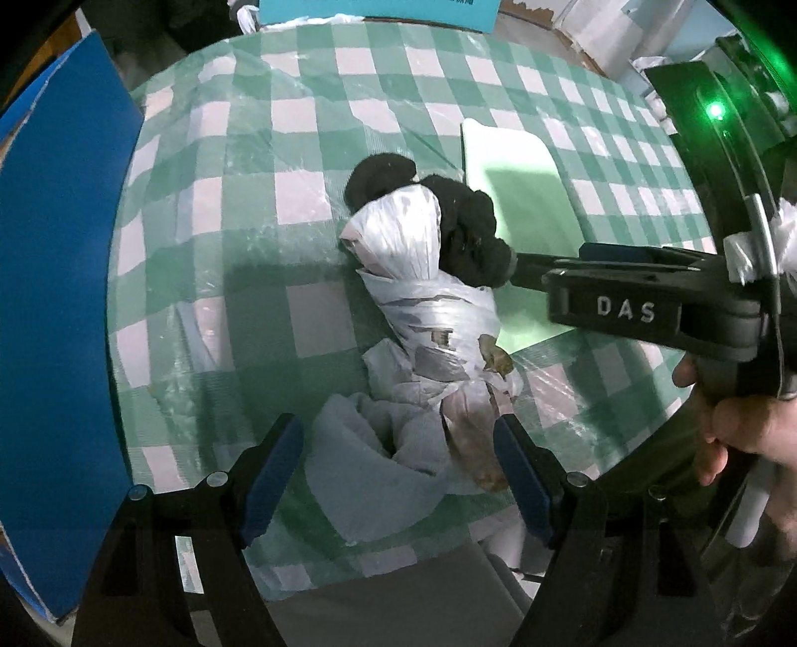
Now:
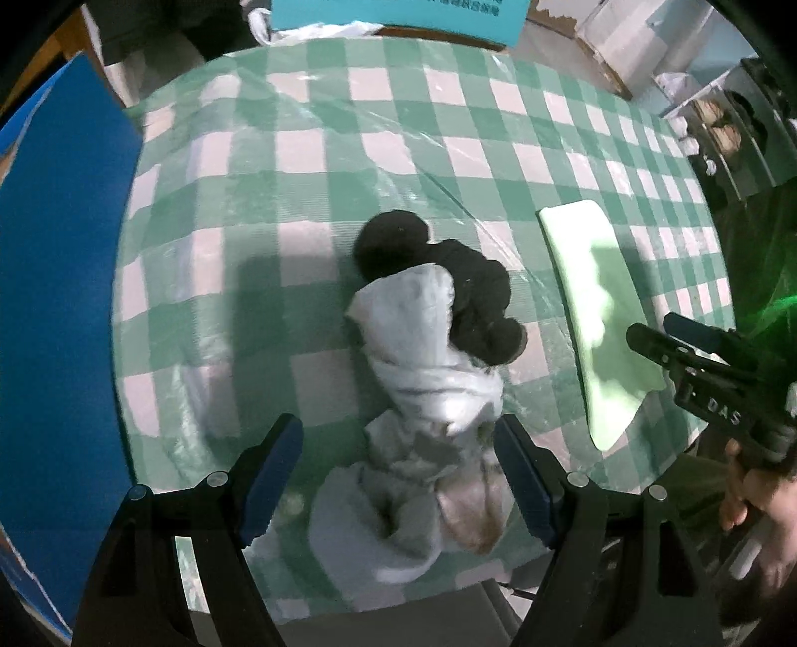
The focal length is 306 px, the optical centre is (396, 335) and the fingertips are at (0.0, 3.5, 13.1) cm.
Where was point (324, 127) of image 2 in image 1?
[315, 96]
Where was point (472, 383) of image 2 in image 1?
[468, 294]
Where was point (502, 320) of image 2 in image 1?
[490, 238]
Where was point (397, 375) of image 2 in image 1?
[391, 287]
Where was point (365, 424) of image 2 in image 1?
[363, 353]
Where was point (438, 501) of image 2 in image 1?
[444, 422]
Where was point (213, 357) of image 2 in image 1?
[210, 291]
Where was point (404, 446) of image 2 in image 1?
[404, 371]
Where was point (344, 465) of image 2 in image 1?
[343, 394]
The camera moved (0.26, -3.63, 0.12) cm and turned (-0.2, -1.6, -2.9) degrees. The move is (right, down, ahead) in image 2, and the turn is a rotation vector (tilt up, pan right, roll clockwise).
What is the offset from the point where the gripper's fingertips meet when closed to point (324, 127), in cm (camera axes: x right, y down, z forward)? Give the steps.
Match in image 1: (315, 96)
Lens distortion: too large to triangulate
Depth ~ 15.7 cm
Right of the camera ~ -4.6 cm
Down from the camera ~ -13.2 cm
Offset = (right, down, depth) - fingertips = (-4.6, -13.2, 15.7) - (0.0, 3.5, 13.1) = (-4.6, -16.7, 2.6) cm
Is that point where the fingertips would close? no
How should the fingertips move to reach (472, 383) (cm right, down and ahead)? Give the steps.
Match in image 1: (468, 294)
Lens distortion: small
Without the rotation = (468, 294) rotated by (0.2, 1.6, 2.9) degrees = (479, 297)
Disparity in y = 297 - 383 = -86 px
Pixels from centre = 297 - 335 = -38 px
Depth = (focal length * move down - pixels from centre * move ahead) / disparity = (306 * (-3.63) - (-38) * 0.12) / (-86) = (-1110.78 - (-4.56)) / (-86) = -1106.22 / (-86) = 12.9 cm
Right of the camera = (x - centre x) * depth / focal length = (472 - 396) * 12.9 / 306 = 3.2 cm
Down from the camera = (y - centre y) * depth / focal length = (383 - 335) * 12.9 / 306 = 2.0 cm
Offset = (right, down, depth) - fingertips = (3.2, 2.0, 12.9) - (0.0, 3.5, 13.1) = (3.2, -1.5, -0.2) cm
Is that point where the fingertips would close? maybe
